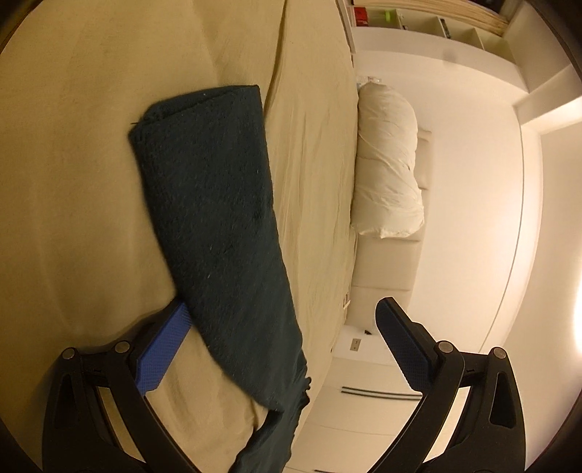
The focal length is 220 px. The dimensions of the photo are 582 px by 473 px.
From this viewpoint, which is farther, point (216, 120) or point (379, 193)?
point (379, 193)

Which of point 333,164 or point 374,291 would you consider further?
point 374,291

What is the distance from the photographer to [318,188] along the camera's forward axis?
1.195 ft

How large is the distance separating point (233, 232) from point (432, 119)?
7.430 feet

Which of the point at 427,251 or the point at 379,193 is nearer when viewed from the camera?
the point at 379,193

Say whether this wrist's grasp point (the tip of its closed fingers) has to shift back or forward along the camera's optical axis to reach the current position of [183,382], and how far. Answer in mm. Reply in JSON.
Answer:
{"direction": "back", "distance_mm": 26}

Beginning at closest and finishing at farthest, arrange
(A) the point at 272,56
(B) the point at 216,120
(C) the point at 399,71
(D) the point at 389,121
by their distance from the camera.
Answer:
(B) the point at 216,120
(A) the point at 272,56
(D) the point at 389,121
(C) the point at 399,71

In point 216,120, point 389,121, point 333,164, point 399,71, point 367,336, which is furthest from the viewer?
point 367,336

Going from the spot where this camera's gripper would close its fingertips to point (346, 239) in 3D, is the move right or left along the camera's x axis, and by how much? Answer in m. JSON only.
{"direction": "right", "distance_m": 0.290}

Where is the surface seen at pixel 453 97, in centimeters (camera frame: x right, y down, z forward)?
(162.0, -136.3, 138.4)

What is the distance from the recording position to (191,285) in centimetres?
10.1

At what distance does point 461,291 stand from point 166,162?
251.4 centimetres

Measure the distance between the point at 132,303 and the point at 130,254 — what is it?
21 mm

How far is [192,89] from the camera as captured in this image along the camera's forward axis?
0.083 metres

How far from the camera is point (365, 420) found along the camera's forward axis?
4.918ft

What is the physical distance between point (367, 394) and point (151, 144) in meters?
2.556

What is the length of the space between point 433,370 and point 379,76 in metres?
2.306

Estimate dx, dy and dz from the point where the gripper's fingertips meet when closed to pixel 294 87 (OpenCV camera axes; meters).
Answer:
(0.009, -0.190, 0.064)

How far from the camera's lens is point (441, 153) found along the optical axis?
1593 mm

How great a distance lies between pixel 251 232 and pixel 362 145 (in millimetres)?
1143

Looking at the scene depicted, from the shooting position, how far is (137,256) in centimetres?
7.6

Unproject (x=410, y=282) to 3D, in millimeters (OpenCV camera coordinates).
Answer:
(1149, 401, 1819)

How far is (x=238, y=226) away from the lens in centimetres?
12.7

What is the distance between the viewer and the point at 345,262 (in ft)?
3.942

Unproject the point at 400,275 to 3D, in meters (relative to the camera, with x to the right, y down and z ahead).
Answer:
(1.033, 0.327, 1.825)

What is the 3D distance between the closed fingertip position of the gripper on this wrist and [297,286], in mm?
192

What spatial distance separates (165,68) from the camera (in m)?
0.064
